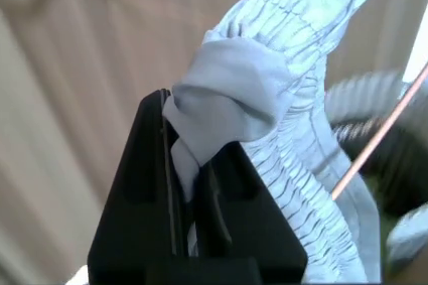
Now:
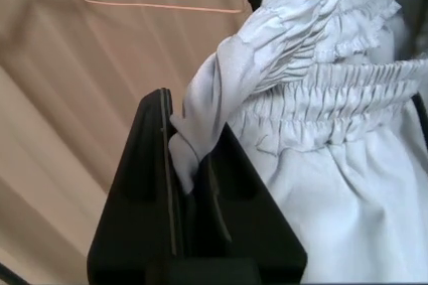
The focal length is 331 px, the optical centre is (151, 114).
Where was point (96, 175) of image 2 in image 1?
[87, 162]
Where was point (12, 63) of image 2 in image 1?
[27, 35]
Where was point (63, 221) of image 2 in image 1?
[44, 199]
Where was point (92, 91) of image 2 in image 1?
[101, 78]
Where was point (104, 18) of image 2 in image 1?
[129, 7]
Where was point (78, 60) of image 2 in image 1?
[94, 45]
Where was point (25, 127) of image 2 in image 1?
[28, 102]
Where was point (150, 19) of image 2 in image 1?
[174, 18]
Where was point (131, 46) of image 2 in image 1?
[149, 41]
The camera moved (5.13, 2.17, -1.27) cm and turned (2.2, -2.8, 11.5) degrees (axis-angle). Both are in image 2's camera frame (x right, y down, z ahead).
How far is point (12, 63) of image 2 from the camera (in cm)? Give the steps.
In image 1: (27, 35)
Lens distortion: small
Corrected for the turn = (27, 35) rotated by (-2.2, 2.8, -11.5) degrees = (34, 73)
Shift in x = 34 - 12 = 22 px
Pixels from centre = 34 - 151 = -117 px
Depth = (focal length * move right - pixels from centre * move ahead) / shift = (331 * 5.13 - (-117) * (-1.27)) / 22 = (1698.03 - 148.59) / 22 = 1549.44 / 22 = 70.4 cm
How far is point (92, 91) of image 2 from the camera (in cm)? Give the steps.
In image 1: (101, 78)
Lens distortion: small
Corrected for the turn = (101, 78) rotated by (-2.2, 2.8, -11.5) degrees = (113, 100)
Shift in x = 113 - 92 = 21 px
Pixels from centre = 113 - 151 = -38 px
Depth = (focal length * move right - pixels from centre * move ahead) / shift = (331 * 5.13 - (-38) * (-1.27)) / 21 = (1698.03 - 48.26) / 21 = 1649.77 / 21 = 78.6 cm
